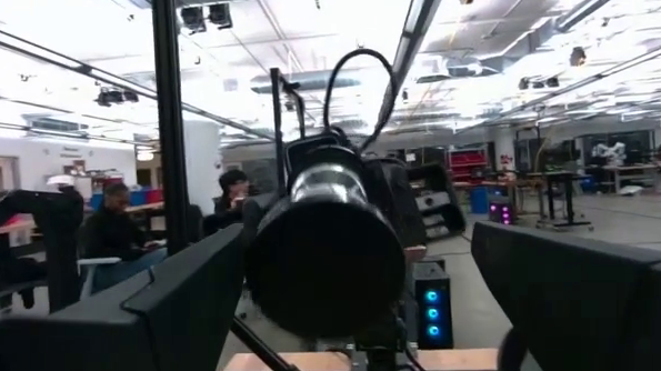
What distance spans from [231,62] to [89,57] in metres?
1.57

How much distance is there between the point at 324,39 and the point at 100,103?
336.9 centimetres

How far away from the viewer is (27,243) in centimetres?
383.2

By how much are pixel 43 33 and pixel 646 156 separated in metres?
7.79

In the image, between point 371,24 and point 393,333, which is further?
point 371,24

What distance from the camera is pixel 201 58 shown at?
440.7 cm

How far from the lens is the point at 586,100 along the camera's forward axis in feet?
17.84

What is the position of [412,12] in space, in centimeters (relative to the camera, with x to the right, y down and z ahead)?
(73.2, -153.9, 318.7)

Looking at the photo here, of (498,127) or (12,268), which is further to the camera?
(498,127)

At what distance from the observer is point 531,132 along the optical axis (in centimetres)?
548.6

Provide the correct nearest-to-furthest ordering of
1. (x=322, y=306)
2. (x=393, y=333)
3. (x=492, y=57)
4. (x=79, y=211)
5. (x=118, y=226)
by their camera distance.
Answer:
(x=322, y=306), (x=393, y=333), (x=79, y=211), (x=118, y=226), (x=492, y=57)

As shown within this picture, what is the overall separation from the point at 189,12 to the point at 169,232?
333.5 cm

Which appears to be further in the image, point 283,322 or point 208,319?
point 283,322

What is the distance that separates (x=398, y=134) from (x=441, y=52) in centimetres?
128.5

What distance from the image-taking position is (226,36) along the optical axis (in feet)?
13.11

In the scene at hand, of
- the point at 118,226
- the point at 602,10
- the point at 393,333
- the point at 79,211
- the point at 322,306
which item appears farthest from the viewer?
the point at 602,10

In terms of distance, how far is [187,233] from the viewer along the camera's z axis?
2.201ft

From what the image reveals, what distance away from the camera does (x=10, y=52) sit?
151.39 inches

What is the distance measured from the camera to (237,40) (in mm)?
4140

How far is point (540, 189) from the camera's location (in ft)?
17.92

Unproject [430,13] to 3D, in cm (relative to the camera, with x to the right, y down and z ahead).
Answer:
(86.1, -148.0, 308.3)

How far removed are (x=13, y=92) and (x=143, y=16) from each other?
8.474 feet

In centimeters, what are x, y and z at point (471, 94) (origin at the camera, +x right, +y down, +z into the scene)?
(212.0, -136.3, 541.0)
